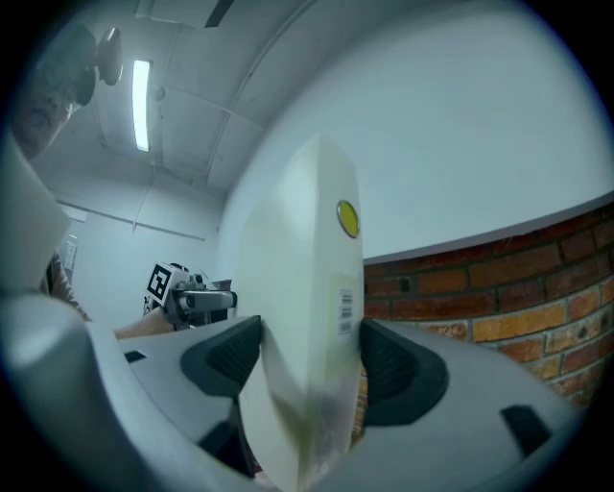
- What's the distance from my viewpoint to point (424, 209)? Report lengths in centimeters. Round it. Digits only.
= 20
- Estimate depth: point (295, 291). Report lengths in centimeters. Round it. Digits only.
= 8
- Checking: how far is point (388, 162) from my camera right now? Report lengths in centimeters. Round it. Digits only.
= 26
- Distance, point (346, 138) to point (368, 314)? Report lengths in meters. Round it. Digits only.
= 0.52
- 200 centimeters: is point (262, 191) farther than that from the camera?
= no
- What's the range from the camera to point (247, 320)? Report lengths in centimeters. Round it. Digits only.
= 8
